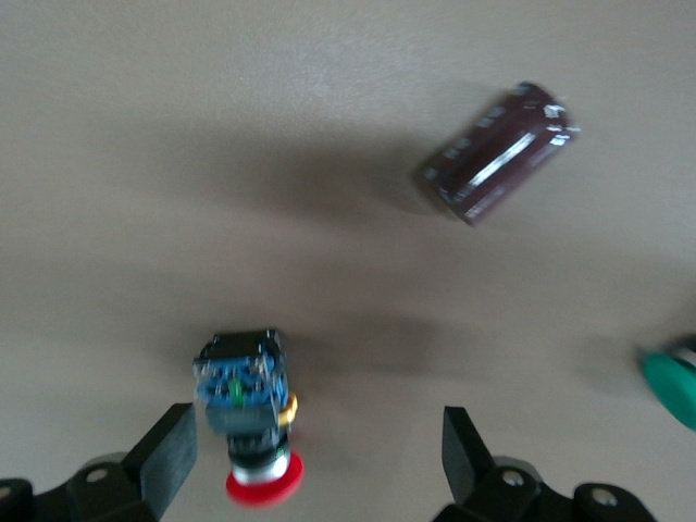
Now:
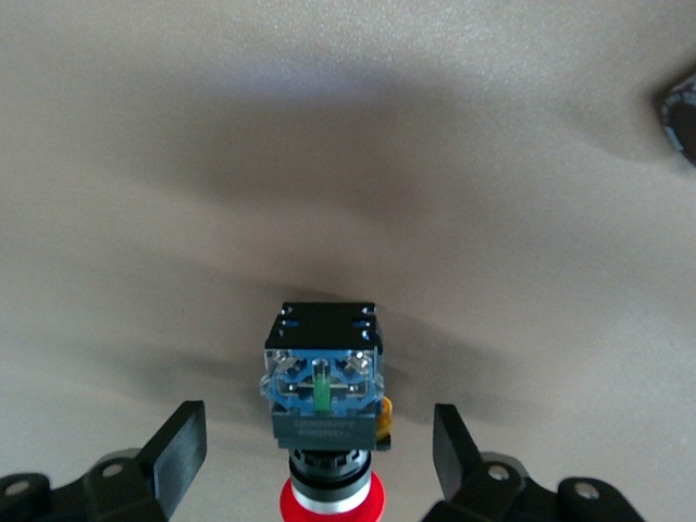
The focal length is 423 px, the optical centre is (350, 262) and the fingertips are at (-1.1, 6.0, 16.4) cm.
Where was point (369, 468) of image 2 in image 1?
[285, 445]
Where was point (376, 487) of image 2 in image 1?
[296, 464]
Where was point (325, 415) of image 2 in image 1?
[240, 408]
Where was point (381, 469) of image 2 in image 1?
[296, 445]
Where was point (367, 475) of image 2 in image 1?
[284, 451]
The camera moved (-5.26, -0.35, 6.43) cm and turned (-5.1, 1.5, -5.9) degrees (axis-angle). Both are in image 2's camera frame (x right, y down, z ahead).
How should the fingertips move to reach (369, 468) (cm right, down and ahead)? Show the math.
In image 1: (285, 445)
Lens distortion: small
Corrected for the turn = (285, 445) rotated by (5.1, -1.5, 5.9) degrees = (260, 395)
Parallax in x = 260 - 369 = -109 px
Pixels from centre = 260 - 350 = -90 px
Depth = (focal length * move right - pixels from centre * move ahead) / parallax = (423 * (-5.26) - (-90) * 6.43) / (-109) = (-2224.98 - (-578.7)) / (-109) = -1646.28 / (-109) = 15.1 cm
Right of the camera = (x - centre x) * depth / focal length = (369 - 350) * 15.1 / 423 = 0.7 cm
Down from the camera = (y - centre y) * depth / focal length = (468 - 262) * 15.1 / 423 = 7.4 cm
Offset = (right, down, depth) - fingertips = (0.7, 7.4, 15.1) - (-1.1, 6.0, 16.4) = (1.8, 1.4, -1.3) cm
Is that point where the fingertips would close? maybe
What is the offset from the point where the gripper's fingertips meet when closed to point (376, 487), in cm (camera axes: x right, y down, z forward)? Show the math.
In image 1: (296, 464)
Lens distortion: small
Corrected for the turn = (296, 464) rotated by (5.1, -1.5, 5.9) degrees = (269, 413)
Parallax in x = 269 - 376 = -107 px
Pixels from centre = 269 - 350 = -81 px
Depth = (focal length * move right - pixels from centre * move ahead) / parallax = (423 * (-5.26) - (-81) * 6.43) / (-107) = (-2224.98 - (-520.83)) / (-107) = -1704.15 / (-107) = 15.9 cm
Right of the camera = (x - centre x) * depth / focal length = (376 - 350) * 15.9 / 423 = 1.0 cm
Down from the camera = (y - centre y) * depth / focal length = (487 - 262) * 15.9 / 423 = 8.5 cm
Offset = (right, down, depth) - fingertips = (1.0, 8.5, 15.9) - (-1.1, 6.0, 16.4) = (2.1, 2.5, -0.5) cm
Is that point where the fingertips would close? no
